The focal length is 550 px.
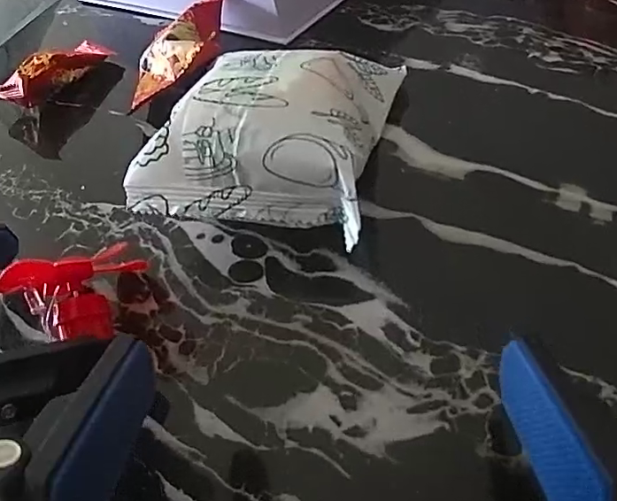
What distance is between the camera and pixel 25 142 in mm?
265

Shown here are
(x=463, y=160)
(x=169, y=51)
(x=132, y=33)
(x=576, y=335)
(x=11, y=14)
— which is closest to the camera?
(x=576, y=335)

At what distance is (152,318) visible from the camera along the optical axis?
0.18m

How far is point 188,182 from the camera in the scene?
0.17 meters

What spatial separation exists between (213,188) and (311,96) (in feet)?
0.14

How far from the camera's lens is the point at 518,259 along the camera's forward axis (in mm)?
165

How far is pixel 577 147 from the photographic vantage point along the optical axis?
187 mm

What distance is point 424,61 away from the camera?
23.6 centimetres

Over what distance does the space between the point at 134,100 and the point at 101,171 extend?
0.130 ft

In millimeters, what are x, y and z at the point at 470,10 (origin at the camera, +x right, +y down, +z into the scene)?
(85, -125, 257)

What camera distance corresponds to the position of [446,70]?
0.23 m

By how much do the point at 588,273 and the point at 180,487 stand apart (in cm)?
13.8

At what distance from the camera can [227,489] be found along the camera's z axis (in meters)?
0.14

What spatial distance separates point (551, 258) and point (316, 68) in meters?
0.10

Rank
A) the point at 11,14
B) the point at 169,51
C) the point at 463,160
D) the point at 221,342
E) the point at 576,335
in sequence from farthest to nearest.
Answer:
the point at 11,14 > the point at 169,51 > the point at 463,160 > the point at 221,342 > the point at 576,335

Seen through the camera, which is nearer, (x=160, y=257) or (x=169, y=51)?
(x=160, y=257)

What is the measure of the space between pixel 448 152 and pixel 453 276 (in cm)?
5.5

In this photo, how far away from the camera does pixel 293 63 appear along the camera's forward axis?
0.614 ft

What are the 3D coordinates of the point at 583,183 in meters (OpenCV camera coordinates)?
(0.098, -0.022, 0.176)

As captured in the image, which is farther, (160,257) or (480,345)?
(160,257)

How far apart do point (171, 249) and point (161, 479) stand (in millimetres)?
85

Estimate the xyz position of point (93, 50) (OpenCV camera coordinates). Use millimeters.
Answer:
(-131, -117, 295)

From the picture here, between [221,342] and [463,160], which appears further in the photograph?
[463,160]
